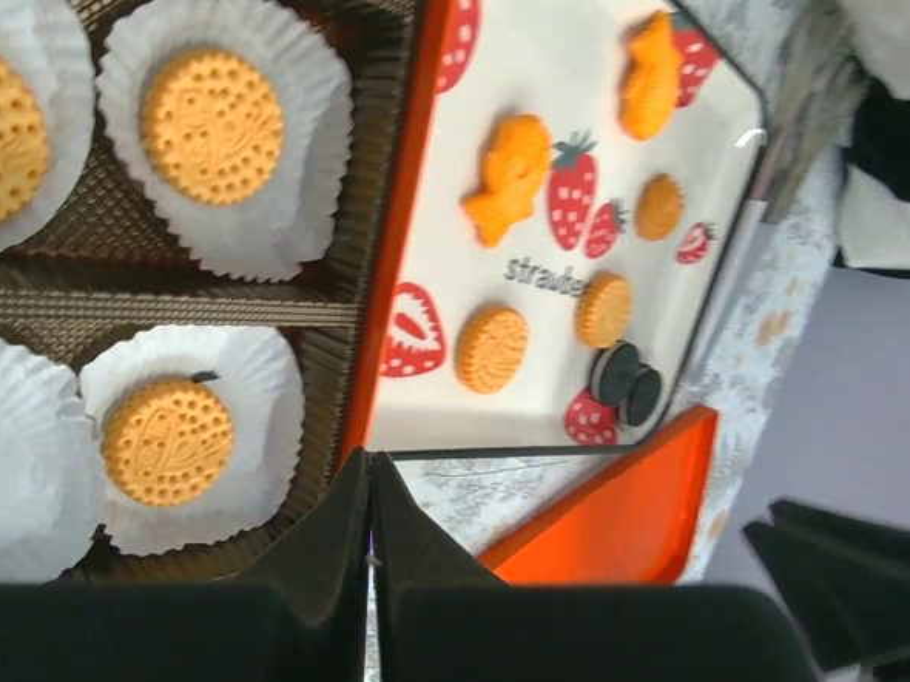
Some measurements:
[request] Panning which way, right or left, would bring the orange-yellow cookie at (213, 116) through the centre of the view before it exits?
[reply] left
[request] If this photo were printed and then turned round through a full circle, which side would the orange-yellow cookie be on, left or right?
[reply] left
